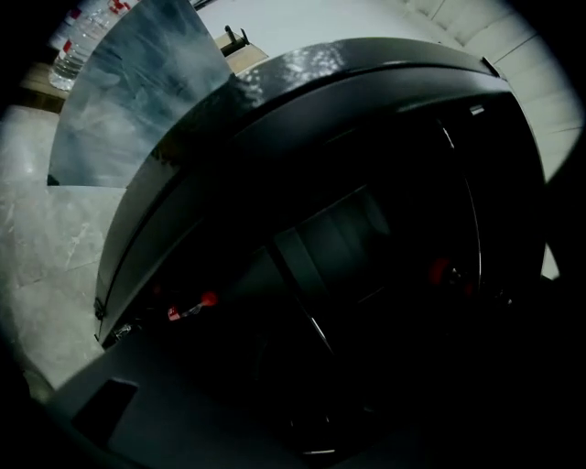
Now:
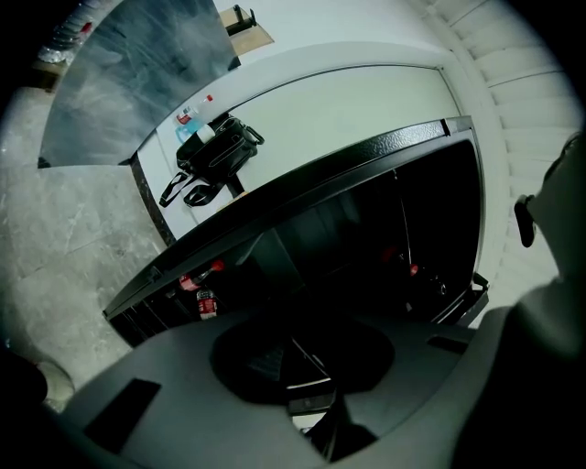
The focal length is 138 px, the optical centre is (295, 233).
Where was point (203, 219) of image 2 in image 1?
hidden
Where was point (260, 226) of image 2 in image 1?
moved
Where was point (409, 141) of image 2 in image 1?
moved
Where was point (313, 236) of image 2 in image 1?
[334, 256]
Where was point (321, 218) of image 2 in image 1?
[342, 232]
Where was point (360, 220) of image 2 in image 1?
[390, 230]
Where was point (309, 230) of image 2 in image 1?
[327, 248]
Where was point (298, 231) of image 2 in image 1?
[314, 250]
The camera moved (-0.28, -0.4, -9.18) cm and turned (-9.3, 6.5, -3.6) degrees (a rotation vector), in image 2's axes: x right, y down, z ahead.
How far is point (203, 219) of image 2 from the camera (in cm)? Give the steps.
In image 1: hidden, so can't triangulate
Estimated depth ≈ 56.6 cm
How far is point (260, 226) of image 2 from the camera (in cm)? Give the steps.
In image 1: it moved, so can't triangulate
Estimated depth ≈ 11.4 cm
